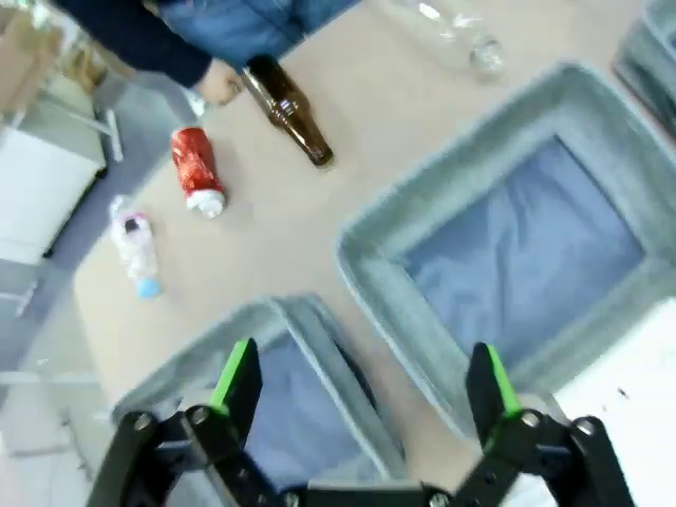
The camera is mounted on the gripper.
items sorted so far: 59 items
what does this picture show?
a tilted view past a robot-style gripper of a table with grey bins, bottles and a red can.

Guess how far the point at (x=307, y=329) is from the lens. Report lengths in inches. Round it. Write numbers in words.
Thirteen inches

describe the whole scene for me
a black gripper with green on its fingers is over a light tabletop with some fabric-lined bins and a few drink containers on it. someone in jeans and a dark sleeve is at the far edge of the table. the room behind looks blurry, with white furniture on a grey floor.

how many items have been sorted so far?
59 items

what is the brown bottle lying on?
the light tabletop

